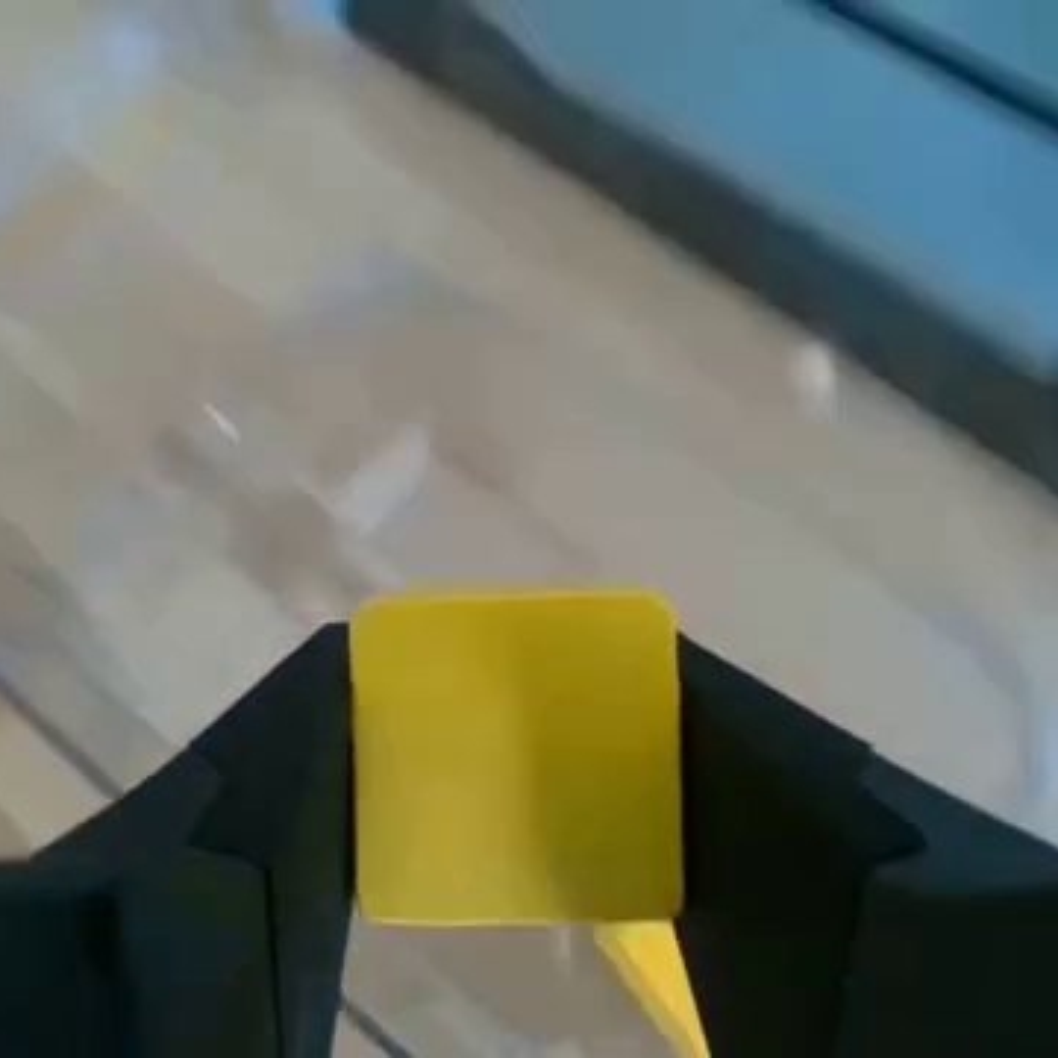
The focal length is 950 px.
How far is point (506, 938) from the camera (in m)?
0.209
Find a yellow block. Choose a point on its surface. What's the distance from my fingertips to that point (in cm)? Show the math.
Where the fingertips would meet: pixel (494, 682), depth: about 10.9 cm
Yellow block: pixel (512, 686), depth: about 8.7 cm
Ahead = object depth - fingertip depth = 8.7 - 10.9 = -2.2 cm
Right of the fingertips: about 0.0 cm
Down from the fingertips: about -0.3 cm
Distance = sqrt(ahead^2 + right^2 + down^2) = sqrt((-2.2)^2 + 0.0^2 + (-0.3)^2) = 2.2 cm
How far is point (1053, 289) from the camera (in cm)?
25.3
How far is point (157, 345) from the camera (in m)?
0.271
